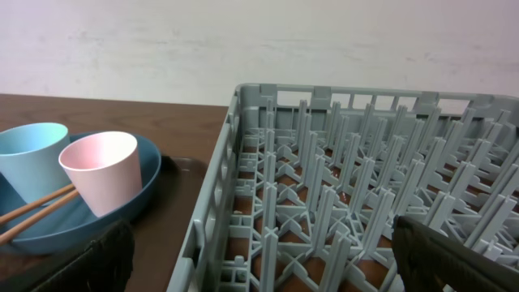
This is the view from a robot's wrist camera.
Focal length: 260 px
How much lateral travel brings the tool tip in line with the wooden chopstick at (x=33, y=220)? Left by 21.3 centimeters
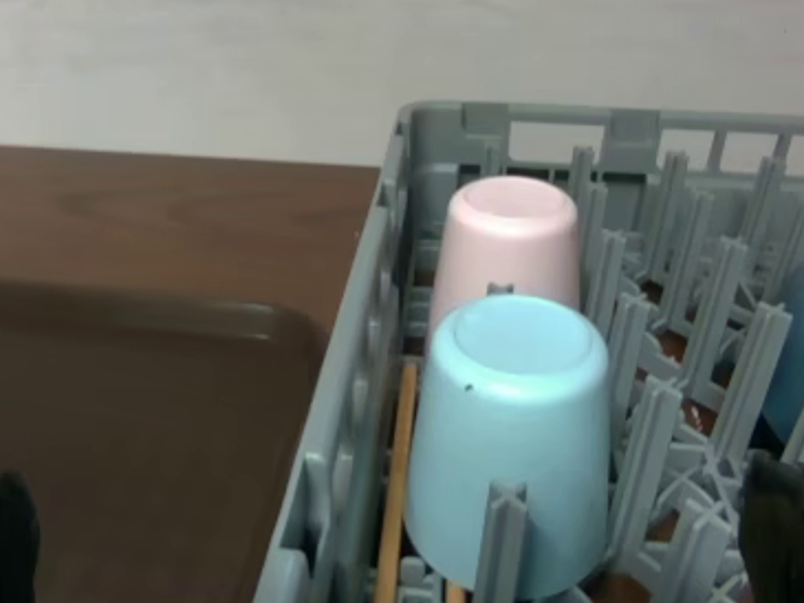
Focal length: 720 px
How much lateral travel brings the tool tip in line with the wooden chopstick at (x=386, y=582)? Right by 0.4 centimeters
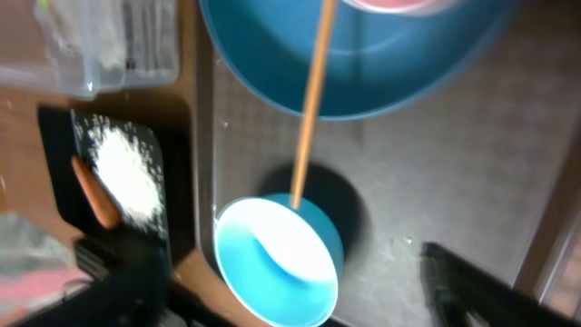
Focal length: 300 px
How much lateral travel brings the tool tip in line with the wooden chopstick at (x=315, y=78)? Right by 1.9 centimeters
